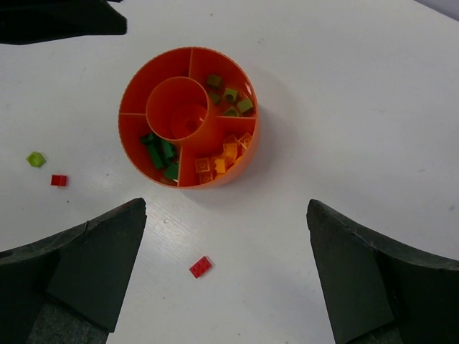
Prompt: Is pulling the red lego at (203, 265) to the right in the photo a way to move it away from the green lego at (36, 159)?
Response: yes

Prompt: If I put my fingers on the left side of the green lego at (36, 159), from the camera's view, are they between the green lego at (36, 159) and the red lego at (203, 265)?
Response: no

